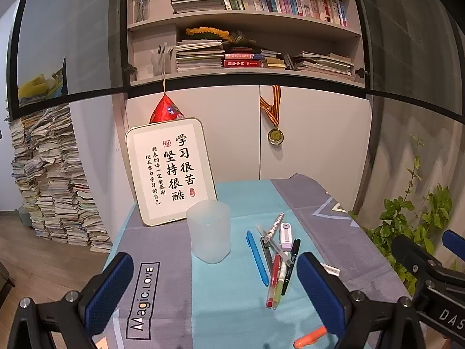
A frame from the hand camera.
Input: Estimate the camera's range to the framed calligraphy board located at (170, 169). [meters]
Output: It's roughly 0.456 m from the lens.
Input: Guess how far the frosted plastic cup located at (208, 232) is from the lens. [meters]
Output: 0.311 m from the camera.
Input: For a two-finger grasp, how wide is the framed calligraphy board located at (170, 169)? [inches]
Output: Just about 7.5 in.
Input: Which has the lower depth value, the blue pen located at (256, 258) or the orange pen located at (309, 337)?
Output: Pretty sure it's the orange pen.
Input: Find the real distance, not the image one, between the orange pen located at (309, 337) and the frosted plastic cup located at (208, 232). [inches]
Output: I'd say 8.9 in.
